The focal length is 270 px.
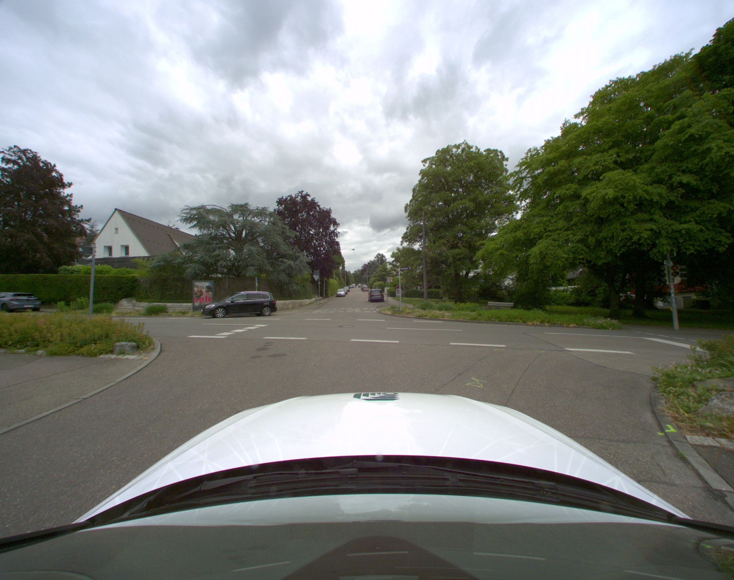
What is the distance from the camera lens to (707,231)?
1239 cm

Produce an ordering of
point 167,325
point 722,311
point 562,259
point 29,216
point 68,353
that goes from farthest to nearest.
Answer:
1. point 29,216
2. point 722,311
3. point 562,259
4. point 167,325
5. point 68,353

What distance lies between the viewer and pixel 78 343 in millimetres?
7392

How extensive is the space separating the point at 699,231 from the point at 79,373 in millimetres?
21867

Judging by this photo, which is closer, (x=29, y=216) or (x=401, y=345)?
(x=401, y=345)

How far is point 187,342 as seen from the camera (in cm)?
861

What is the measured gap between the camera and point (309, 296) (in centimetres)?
3831

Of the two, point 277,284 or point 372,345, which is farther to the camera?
point 277,284

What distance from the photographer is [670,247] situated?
12.2 m

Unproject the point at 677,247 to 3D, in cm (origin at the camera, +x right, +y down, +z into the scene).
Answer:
(1382, -184, 1245)

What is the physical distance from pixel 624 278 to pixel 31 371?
2652 cm

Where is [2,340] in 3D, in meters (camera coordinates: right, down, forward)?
(-10.55, 1.48, 7.84)

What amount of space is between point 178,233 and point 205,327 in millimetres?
39028

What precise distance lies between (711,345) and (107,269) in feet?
123

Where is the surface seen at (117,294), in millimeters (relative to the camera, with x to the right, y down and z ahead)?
(-20201, 472, 21781)

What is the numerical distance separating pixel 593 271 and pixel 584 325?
344 inches

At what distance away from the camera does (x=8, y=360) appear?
6.54 m

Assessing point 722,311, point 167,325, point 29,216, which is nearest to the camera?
point 167,325

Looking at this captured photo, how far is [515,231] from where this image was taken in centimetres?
1831

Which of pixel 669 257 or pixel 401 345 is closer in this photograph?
pixel 401 345

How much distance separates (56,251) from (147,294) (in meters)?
27.5

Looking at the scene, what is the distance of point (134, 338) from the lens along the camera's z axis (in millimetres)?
7652

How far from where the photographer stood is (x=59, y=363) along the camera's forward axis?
6155 millimetres
